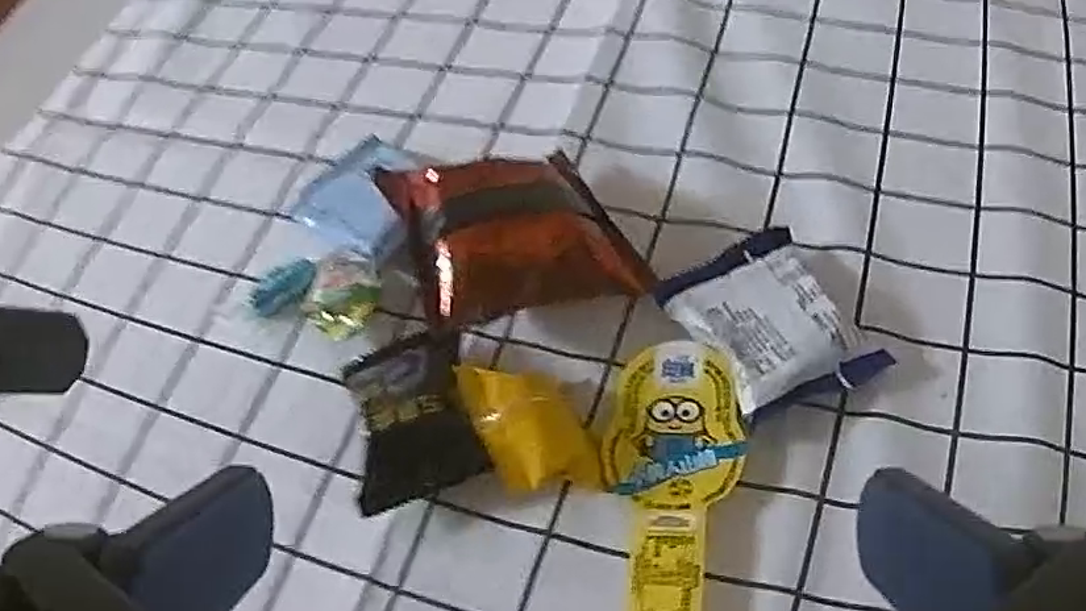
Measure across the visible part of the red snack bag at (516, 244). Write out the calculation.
Actual size ≈ 6.1 cm
Opposite edges: (501, 158), (528, 306)
Size in the image = √((528 - 501)² + (306 - 158)²) = 150 px
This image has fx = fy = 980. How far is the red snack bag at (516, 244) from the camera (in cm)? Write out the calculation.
Distance from the camera = focal length × actual size / size in the image = 980 × 6.1 / 150 = 39.9 cm
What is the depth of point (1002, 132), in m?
0.444
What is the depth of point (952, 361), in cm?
37.5
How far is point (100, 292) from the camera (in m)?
0.458
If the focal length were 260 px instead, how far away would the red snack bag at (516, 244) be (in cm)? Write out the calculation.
Distance from the camera = focal length × actual size / size in the image = 260 × 6.1 / 150 = 10.6 cm
